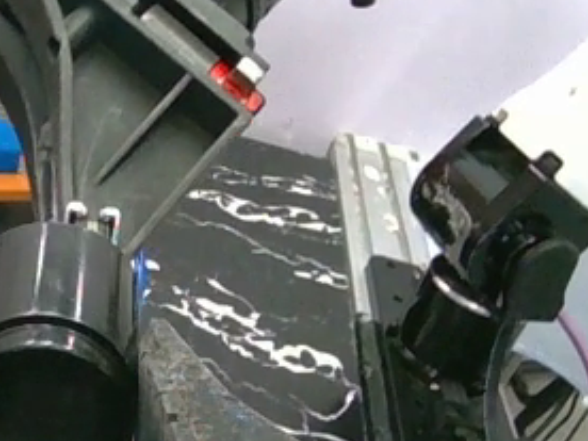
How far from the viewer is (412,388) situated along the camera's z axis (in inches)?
22.21

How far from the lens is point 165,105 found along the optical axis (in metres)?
0.293

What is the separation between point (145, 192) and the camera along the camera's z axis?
285 mm

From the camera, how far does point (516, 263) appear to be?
20.28 inches

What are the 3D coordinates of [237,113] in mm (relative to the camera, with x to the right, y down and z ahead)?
(-19, -34, 300)

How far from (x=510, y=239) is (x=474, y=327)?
0.067 m

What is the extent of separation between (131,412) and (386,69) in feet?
2.327

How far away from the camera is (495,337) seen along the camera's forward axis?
56.1 cm

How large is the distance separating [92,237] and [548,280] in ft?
1.372

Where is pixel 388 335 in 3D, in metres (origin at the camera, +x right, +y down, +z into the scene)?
(0.054, 0.070, 0.596)

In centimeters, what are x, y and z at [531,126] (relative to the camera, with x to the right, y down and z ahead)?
(11.7, -4.8, 51.8)

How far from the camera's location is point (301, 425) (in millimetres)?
513

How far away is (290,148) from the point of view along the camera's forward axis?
0.823 meters

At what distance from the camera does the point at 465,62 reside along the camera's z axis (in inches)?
32.24

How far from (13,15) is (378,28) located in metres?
0.518

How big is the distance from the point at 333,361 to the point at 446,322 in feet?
0.222

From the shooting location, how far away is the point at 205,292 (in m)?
0.583
